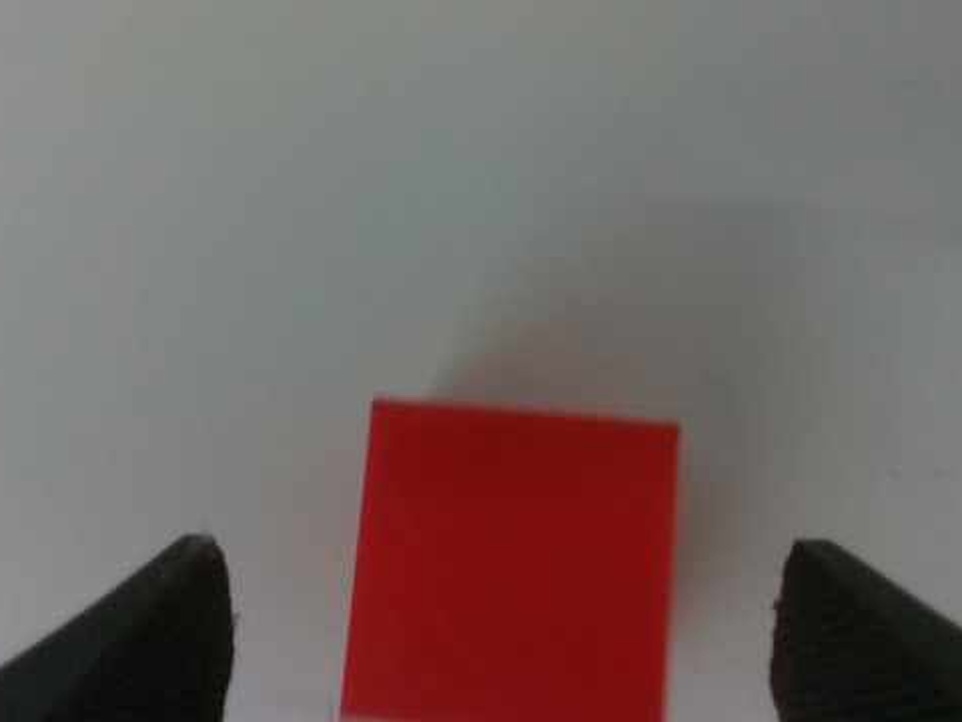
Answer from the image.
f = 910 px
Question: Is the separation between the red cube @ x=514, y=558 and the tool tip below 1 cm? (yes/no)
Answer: No.

